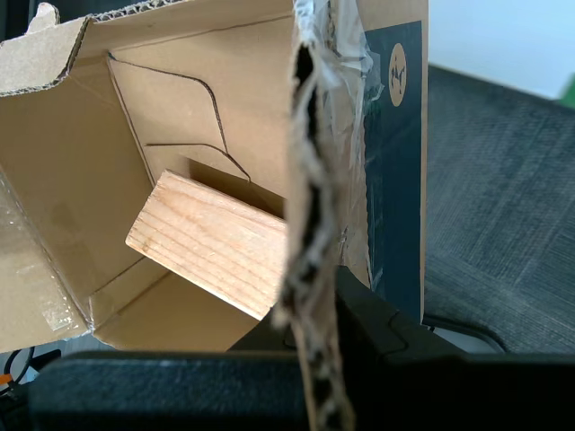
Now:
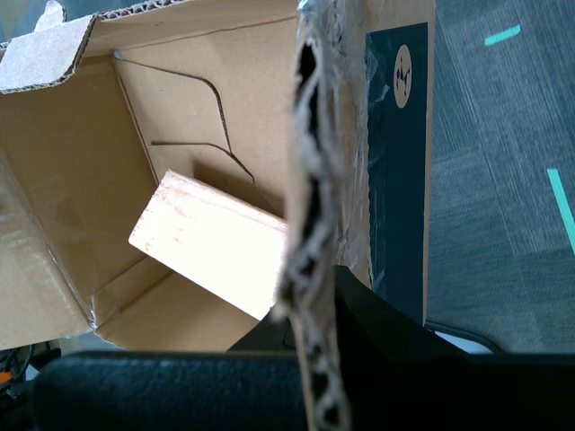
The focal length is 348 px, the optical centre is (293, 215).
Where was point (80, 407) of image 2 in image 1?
on the gripper
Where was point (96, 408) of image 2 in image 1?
on the gripper
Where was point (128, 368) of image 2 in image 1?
on the gripper
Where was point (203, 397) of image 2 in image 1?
on the gripper
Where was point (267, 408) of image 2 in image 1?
on the gripper
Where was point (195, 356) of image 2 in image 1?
on the gripper
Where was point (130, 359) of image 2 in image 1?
on the gripper
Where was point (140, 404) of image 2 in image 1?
on the gripper
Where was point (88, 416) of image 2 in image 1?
on the gripper
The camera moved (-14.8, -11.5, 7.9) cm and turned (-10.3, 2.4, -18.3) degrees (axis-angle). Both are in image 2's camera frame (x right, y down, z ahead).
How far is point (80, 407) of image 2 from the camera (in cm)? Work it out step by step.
In image 1: it moves with the camera, so can't triangulate
Depth by eye ≈ 3.5 cm
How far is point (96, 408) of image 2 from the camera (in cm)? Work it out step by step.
In image 1: it moves with the camera, so can't triangulate
Depth by eye ≈ 3.5 cm
